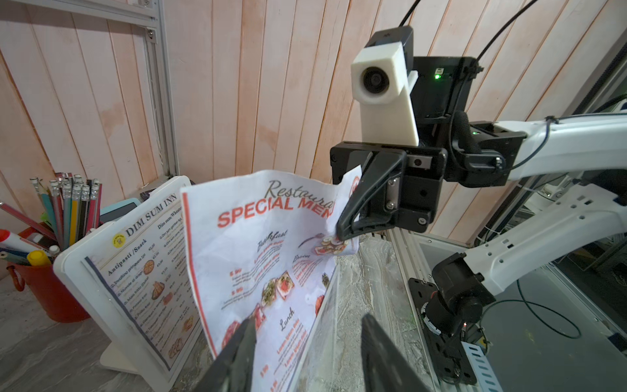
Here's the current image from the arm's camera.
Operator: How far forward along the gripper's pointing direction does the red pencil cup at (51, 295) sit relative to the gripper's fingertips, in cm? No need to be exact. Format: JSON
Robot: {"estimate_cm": 14}
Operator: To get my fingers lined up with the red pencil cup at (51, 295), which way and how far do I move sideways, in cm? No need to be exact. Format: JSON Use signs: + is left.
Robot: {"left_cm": 34}
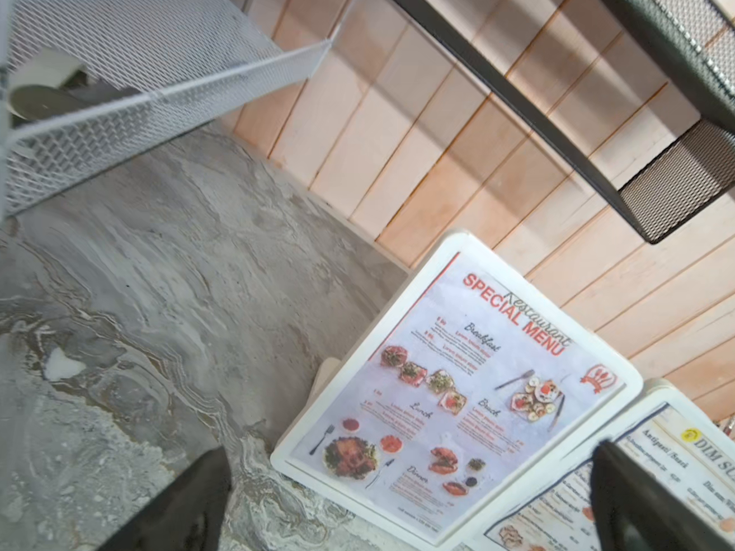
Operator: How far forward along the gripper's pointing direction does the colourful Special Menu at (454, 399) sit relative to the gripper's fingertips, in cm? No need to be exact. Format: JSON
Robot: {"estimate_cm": 12}
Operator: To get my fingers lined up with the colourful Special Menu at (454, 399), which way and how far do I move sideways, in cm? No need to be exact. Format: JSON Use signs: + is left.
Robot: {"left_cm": -3}
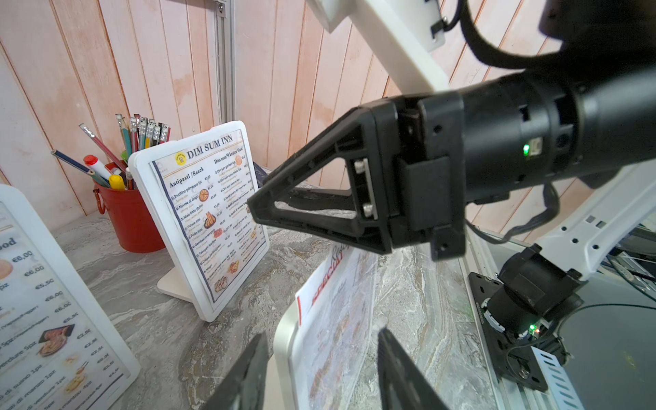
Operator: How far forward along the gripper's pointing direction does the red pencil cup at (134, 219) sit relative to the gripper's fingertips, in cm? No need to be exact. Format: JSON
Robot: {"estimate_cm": 24}
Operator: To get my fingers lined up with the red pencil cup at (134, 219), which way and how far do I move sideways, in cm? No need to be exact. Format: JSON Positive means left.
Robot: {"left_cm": 28}
